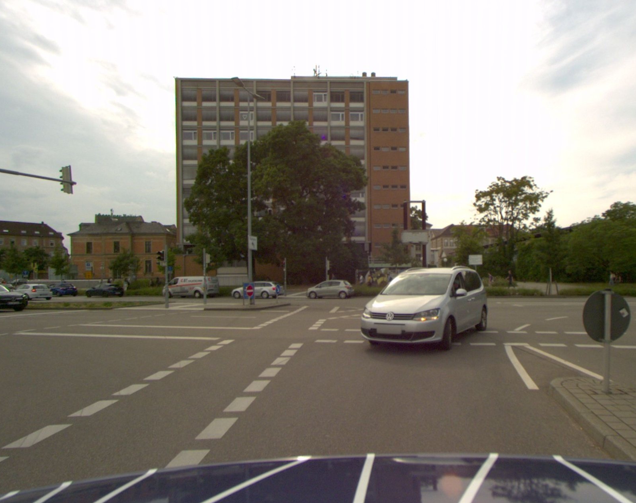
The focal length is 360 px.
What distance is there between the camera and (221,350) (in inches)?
337

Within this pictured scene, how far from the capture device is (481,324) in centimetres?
879

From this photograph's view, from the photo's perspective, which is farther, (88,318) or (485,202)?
(485,202)

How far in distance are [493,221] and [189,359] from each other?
60.3 m

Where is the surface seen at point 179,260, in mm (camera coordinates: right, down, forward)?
(-20341, 1513, 58825)

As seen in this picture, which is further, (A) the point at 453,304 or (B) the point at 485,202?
(B) the point at 485,202

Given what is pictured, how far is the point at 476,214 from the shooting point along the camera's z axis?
5768 cm

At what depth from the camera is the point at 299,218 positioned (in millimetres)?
40092

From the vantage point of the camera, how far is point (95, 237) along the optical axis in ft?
282

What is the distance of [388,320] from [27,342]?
32.9 feet

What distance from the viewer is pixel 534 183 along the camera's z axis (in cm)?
5334

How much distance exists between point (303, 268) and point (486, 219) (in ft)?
100

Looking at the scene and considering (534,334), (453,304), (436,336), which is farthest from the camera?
(534,334)

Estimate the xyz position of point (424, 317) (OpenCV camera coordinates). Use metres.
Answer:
(2.13, 1.30, 6.86)

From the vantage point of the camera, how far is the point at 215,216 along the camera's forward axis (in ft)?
133

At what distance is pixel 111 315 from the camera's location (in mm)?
19041

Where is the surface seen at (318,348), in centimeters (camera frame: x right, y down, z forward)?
(8, 221, 826)

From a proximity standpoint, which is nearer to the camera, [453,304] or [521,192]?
[453,304]

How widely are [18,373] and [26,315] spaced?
50.6 ft

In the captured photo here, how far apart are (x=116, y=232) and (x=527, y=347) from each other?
90327mm

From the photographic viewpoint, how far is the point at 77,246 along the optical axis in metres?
86.3

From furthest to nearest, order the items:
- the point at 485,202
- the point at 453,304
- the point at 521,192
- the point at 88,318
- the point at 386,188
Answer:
the point at 386,188 > the point at 485,202 > the point at 521,192 > the point at 88,318 > the point at 453,304

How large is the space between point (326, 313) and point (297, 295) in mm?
17242
